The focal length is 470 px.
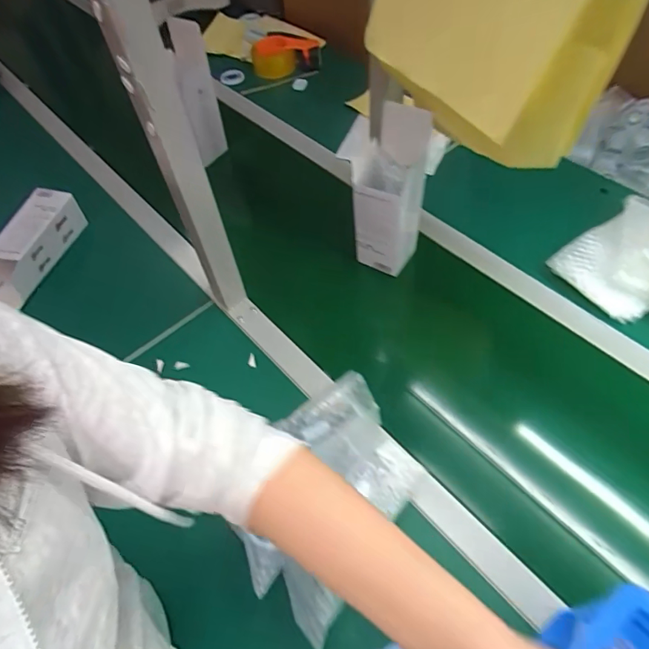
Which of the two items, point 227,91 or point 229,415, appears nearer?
point 229,415

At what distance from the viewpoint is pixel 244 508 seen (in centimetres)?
31.9

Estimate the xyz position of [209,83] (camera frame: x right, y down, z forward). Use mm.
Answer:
(-202, -422, 822)

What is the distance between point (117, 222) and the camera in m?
0.877

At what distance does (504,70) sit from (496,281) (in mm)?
445

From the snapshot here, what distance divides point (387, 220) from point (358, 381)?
10.25 inches

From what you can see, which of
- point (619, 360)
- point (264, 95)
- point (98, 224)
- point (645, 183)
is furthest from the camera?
point (645, 183)

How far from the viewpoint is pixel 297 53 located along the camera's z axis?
3.528 feet

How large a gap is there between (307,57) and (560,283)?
0.766 meters

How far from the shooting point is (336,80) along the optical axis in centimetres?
104.3

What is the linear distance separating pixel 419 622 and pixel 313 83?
1.083 metres

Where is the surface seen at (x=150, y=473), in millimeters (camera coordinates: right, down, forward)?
(-103, 88, 278)

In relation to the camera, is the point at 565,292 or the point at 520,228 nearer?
the point at 565,292

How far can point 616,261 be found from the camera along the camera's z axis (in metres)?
0.690

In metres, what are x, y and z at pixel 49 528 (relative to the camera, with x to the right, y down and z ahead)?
(-0.121, 0.089, 0.206)

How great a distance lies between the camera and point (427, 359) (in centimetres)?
95.3

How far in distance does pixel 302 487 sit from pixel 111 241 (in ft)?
2.391

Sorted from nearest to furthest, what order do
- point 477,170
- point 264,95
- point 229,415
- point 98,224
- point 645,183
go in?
point 229,415, point 98,224, point 477,170, point 264,95, point 645,183

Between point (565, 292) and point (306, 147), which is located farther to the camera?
point (306, 147)

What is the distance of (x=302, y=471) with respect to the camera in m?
0.315

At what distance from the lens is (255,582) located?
0.477m

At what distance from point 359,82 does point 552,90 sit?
0.592 metres

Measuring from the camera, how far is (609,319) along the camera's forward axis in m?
0.668
